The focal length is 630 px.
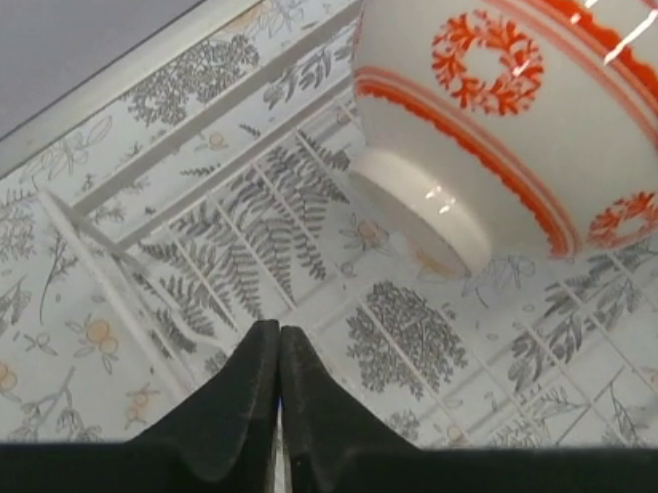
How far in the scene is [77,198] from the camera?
343 mm

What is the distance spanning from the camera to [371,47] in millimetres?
167

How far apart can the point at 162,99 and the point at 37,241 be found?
108mm

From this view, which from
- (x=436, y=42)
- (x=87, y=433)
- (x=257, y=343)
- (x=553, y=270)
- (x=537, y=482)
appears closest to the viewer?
(x=537, y=482)

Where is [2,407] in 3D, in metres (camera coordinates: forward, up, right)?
(0.316, -0.085, -0.173)

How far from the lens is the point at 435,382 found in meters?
0.324

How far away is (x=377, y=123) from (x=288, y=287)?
0.571ft

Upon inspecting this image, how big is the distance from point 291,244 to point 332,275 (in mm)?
28

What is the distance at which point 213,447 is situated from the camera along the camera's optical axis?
0.076m

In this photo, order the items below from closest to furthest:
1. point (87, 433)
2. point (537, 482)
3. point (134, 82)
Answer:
1. point (537, 482)
2. point (87, 433)
3. point (134, 82)

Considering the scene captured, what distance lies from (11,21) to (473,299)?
0.919ft

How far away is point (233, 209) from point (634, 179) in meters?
0.231

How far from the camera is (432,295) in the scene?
1.099 feet

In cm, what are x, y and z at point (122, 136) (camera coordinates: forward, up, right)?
(35.4, 6.3, -11.9)

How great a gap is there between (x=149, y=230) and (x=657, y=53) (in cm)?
26.6

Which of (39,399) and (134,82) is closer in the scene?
(39,399)

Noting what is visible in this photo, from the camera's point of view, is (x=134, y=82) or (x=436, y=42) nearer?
(x=436, y=42)

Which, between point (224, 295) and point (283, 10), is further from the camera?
point (283, 10)

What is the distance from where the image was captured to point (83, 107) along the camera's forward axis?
370 millimetres

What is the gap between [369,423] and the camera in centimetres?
8.8

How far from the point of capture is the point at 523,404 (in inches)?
12.69

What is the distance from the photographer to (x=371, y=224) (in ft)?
1.129

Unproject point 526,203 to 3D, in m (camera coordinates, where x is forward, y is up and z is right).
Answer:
(0.157, 0.010, 0.048)
